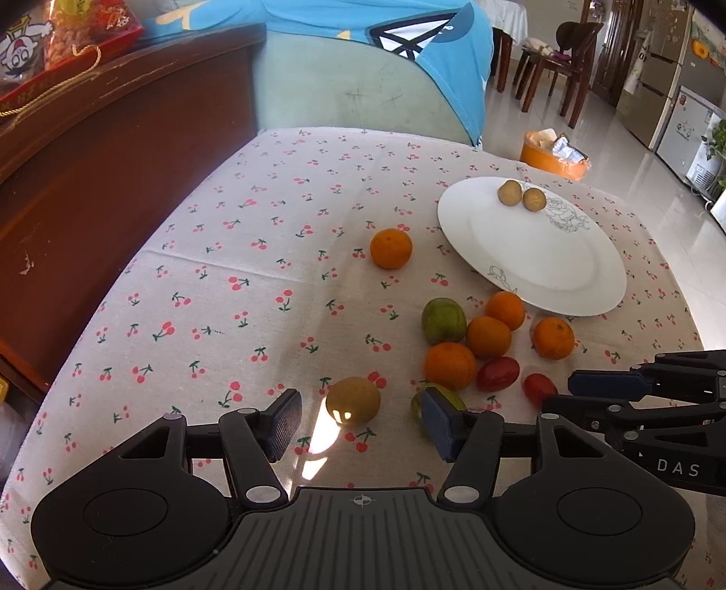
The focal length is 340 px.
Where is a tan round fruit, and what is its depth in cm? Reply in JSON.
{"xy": [354, 398], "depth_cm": 17.6}
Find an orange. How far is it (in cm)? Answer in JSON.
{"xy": [449, 363], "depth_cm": 19.0}
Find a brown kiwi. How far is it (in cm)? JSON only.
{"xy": [510, 191], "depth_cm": 31.8}
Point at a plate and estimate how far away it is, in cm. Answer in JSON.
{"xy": [553, 254], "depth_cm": 28.8}
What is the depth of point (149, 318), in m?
0.219
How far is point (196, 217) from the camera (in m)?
0.290
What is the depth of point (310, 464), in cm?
17.2
